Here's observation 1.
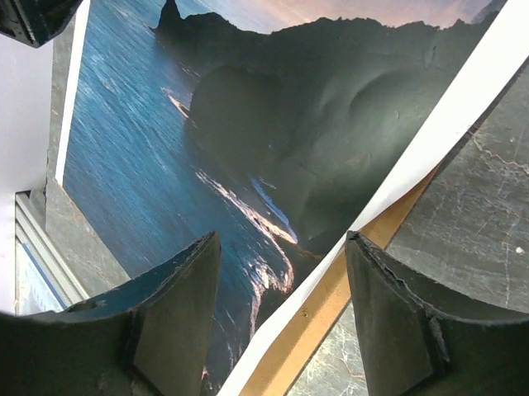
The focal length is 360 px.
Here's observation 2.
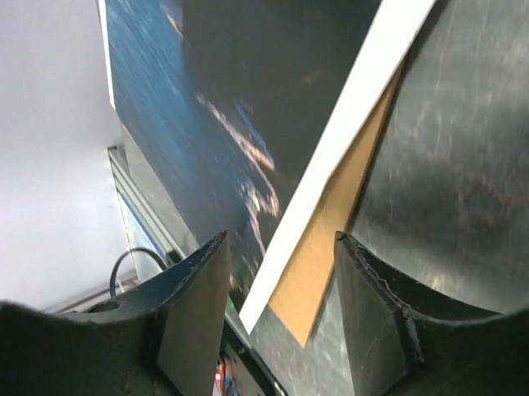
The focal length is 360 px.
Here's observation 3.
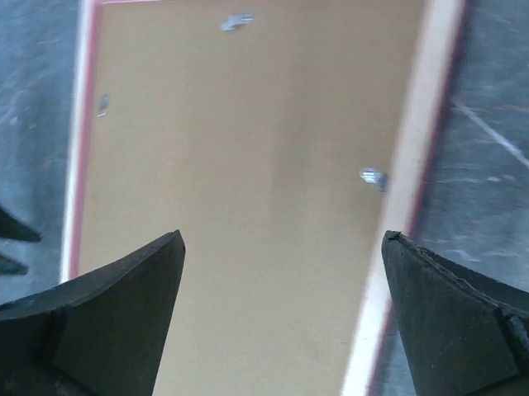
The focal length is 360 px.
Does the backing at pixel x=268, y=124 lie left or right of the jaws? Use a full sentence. In this image, the backing at pixel x=268, y=124 sits on the gripper's left.
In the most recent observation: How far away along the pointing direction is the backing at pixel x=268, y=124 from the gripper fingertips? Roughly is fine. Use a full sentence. Along where the gripper points, the separation between its tips and the backing at pixel x=268, y=124 is 13 cm.
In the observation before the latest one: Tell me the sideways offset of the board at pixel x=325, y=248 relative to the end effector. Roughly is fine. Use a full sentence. I need to move sideways to line up with the board at pixel x=325, y=248, and the move is 2 cm to the right.
